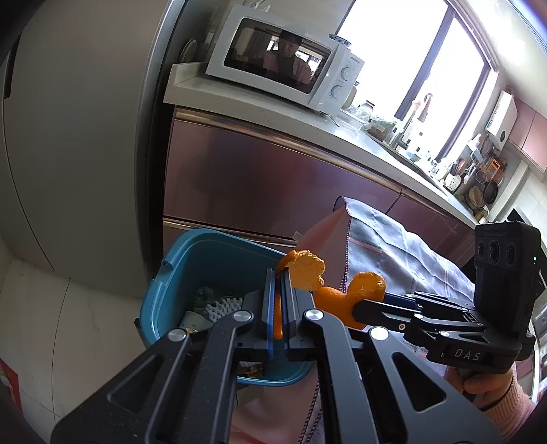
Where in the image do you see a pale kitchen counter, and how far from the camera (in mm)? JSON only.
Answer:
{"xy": [273, 115], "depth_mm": 411}

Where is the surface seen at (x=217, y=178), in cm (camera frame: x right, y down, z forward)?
(-14.7, -10.3, 49.9)

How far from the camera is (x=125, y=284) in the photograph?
0.603 metres

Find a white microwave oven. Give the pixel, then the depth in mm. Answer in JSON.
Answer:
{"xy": [283, 62], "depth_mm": 486}

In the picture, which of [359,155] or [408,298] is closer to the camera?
[408,298]

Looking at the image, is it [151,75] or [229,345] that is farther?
[151,75]

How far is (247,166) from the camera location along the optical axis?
48.9 cm

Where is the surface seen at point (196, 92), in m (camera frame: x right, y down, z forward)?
(-0.163, -0.256, 0.346)

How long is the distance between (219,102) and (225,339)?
0.427m

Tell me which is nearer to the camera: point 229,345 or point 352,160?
point 229,345

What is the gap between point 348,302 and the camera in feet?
0.457

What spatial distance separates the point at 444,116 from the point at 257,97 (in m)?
1.664

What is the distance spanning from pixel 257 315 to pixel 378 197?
65.3cm

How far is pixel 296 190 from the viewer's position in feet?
1.839

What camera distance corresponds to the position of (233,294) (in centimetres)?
34.6

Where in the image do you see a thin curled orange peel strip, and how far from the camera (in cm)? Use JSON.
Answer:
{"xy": [306, 272], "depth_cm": 13.8}

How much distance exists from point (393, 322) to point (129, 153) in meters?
0.476

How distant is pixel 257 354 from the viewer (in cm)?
6.5

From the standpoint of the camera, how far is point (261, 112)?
401 millimetres

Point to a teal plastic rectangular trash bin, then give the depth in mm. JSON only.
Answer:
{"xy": [218, 253], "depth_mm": 301}

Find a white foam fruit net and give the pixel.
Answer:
[222, 305]

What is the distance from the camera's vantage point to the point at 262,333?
7.2 cm
